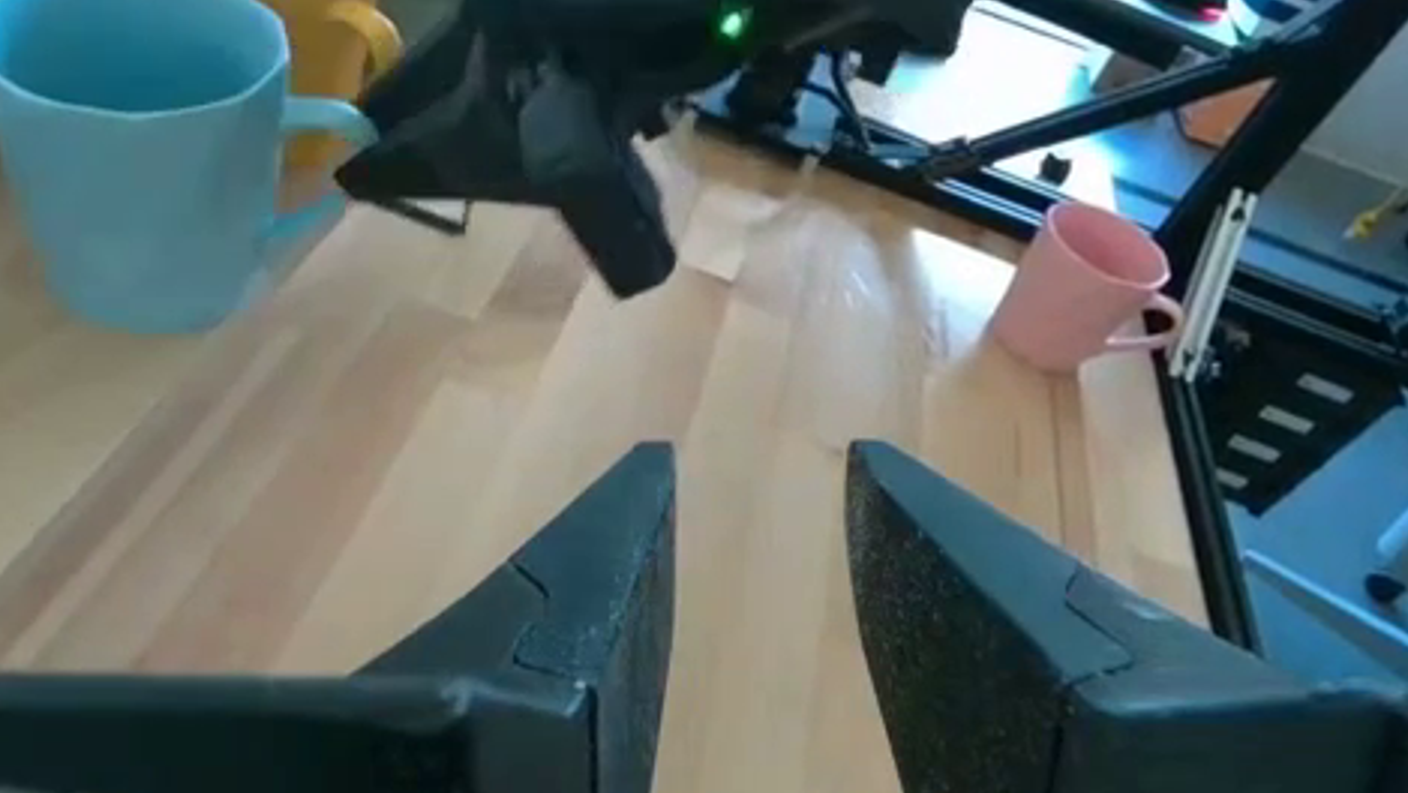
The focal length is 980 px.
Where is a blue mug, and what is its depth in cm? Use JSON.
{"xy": [127, 58], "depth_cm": 32.8}
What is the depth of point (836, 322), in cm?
68.3
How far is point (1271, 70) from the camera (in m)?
0.70
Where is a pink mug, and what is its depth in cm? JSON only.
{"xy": [1094, 268], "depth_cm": 71.3}
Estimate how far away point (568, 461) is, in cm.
53.5
